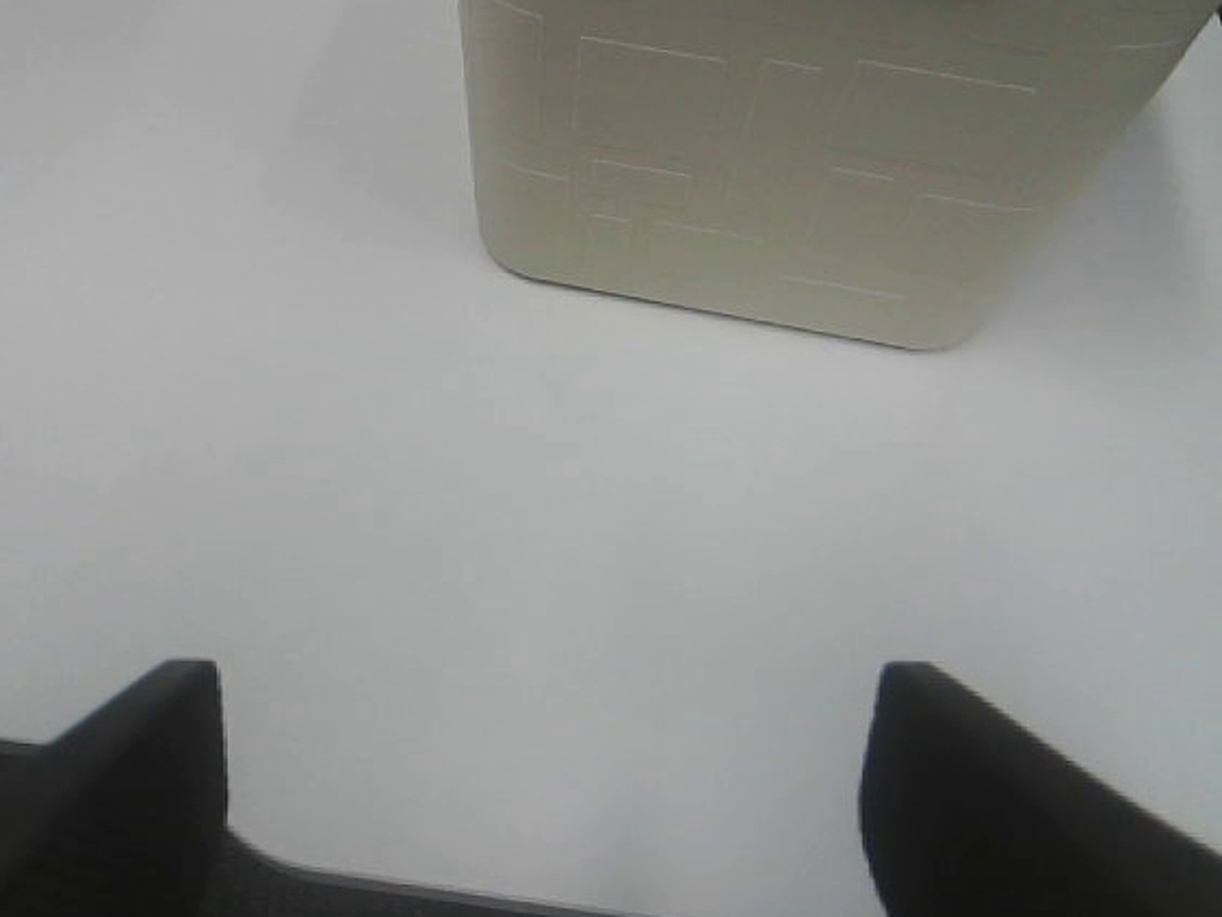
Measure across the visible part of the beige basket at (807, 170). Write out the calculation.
Real span ≈ 22.7 cm
Opposite edges: (473, 162), (1099, 162)
Span in pixels = 1099 − 473 = 626 px
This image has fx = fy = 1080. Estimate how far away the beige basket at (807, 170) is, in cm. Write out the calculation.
Depth = focal length × real span ÷ span in pixels = 1080 × 22.7 ÷ 626 = 39.2 cm
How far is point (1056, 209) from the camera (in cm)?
39.7
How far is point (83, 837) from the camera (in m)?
0.083
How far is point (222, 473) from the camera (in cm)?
41.9
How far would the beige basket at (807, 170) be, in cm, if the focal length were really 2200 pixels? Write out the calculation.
Depth = focal length × real span ÷ span in pixels = 2200 × 22.7 ÷ 626 = 79.8 cm
